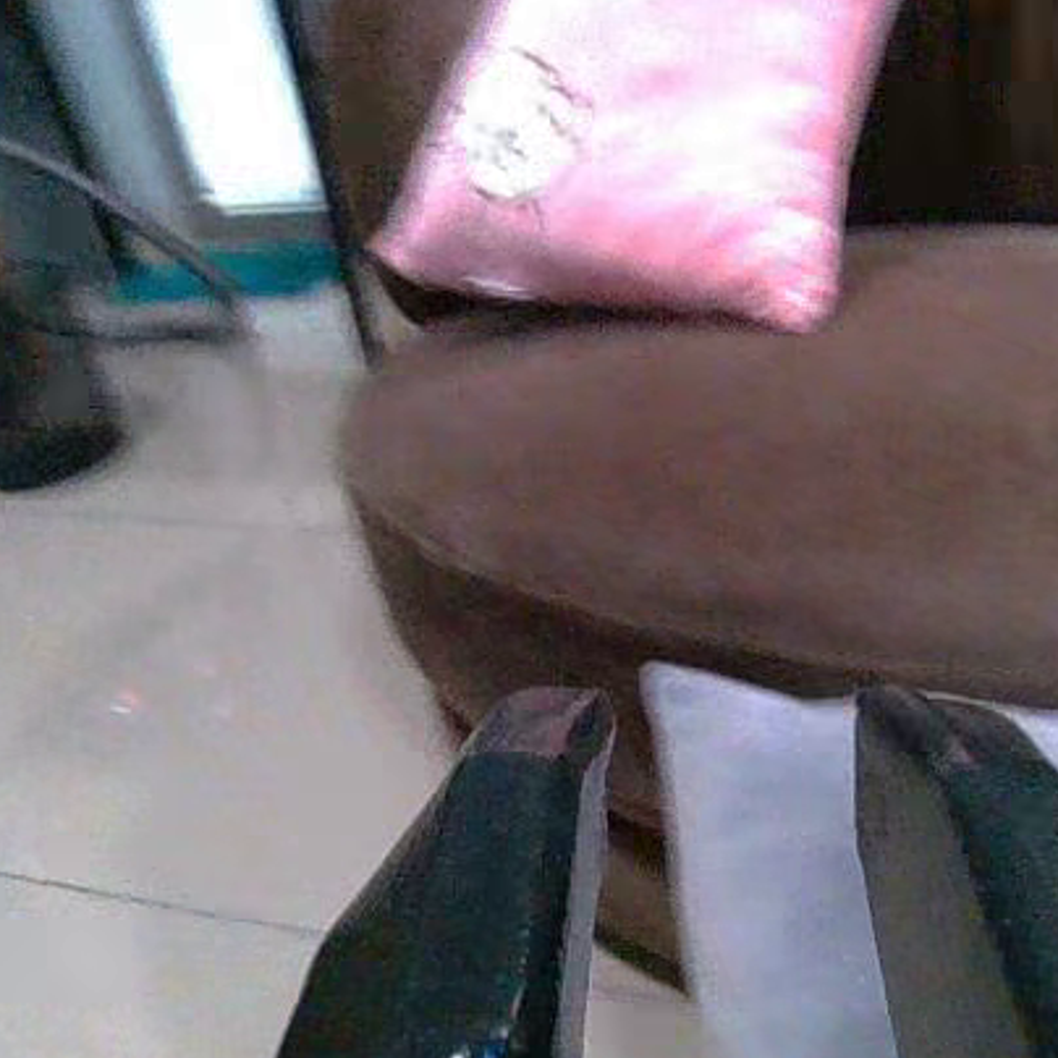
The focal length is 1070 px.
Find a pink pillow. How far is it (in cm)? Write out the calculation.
Pixel: (624, 153)
Opposite edges: (434, 118), (848, 164)
Apparent span = sqrt((848 - 434)^2 + (164 - 118)^2) = 417 px
True span: about 24.3 cm
Depth = focal length * true span / apparent span = 1070 * 24.3 / 417 = 62.4 cm
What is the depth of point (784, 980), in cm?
41.0
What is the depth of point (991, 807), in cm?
7.2
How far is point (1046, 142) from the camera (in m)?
0.77
